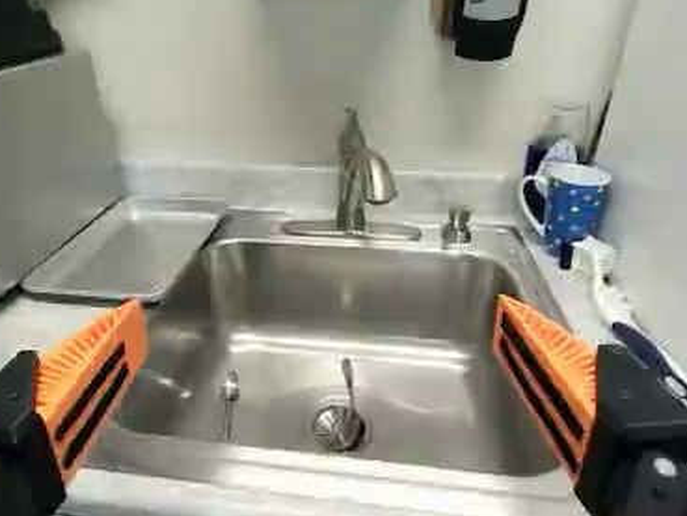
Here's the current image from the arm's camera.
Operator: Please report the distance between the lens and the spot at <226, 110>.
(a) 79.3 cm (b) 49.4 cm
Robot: (a)
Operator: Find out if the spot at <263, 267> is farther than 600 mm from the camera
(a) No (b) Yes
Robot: (b)
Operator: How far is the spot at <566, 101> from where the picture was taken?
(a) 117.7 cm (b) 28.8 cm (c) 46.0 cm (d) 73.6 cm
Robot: (d)
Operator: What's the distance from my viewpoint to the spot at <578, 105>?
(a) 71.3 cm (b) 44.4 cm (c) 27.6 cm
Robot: (a)
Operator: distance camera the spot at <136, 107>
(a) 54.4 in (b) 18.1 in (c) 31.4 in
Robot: (c)
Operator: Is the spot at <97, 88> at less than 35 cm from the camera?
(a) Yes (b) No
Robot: (b)
